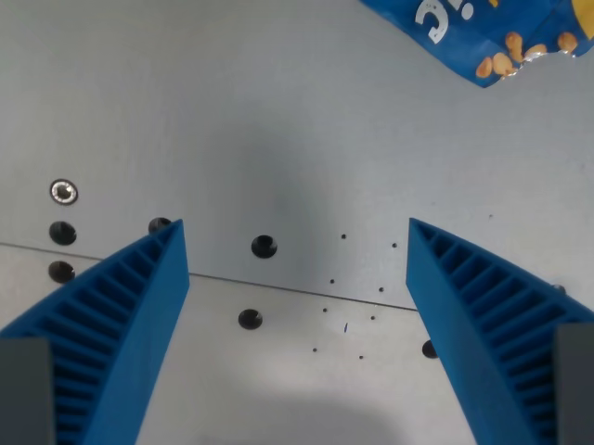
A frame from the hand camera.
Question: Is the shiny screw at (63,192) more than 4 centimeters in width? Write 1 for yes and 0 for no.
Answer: 0

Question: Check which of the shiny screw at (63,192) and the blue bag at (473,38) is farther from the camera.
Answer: shiny screw

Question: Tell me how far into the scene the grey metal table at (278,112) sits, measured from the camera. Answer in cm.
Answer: 34.7

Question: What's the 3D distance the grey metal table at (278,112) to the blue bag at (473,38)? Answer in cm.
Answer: 11.9

